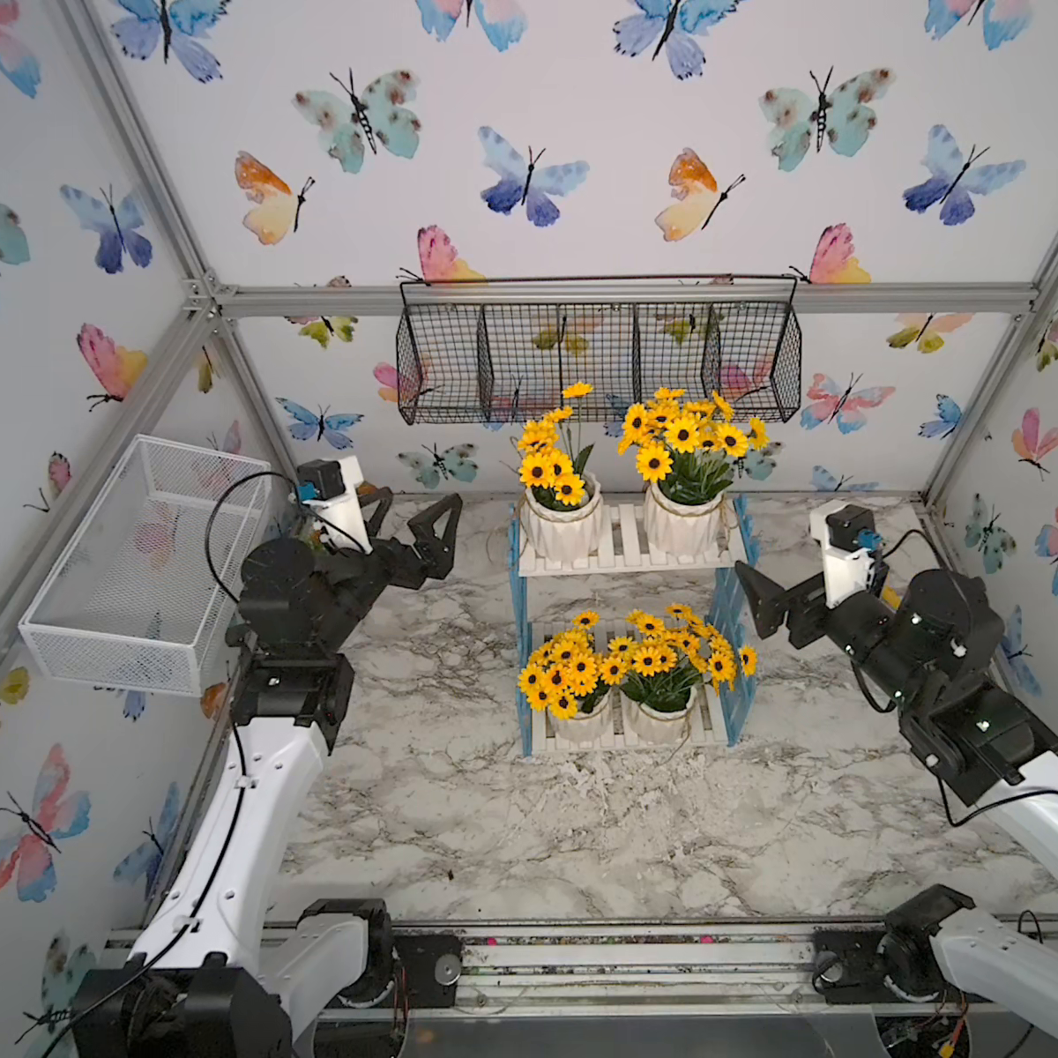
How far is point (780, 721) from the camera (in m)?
0.951
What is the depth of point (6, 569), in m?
0.622
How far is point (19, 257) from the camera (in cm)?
68.5
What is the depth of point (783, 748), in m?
0.923
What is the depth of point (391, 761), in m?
0.916
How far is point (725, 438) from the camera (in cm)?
68.1
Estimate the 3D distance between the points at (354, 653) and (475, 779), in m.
0.290
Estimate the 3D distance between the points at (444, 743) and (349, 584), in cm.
39.8
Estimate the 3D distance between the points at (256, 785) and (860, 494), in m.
1.133
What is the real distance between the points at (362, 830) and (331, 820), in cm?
4.5
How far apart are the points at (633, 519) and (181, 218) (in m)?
0.707
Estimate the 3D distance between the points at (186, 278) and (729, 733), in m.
0.972
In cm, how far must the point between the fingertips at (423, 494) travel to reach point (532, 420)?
14.1
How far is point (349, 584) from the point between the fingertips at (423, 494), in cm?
14.1
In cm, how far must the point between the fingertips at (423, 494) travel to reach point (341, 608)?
16.2
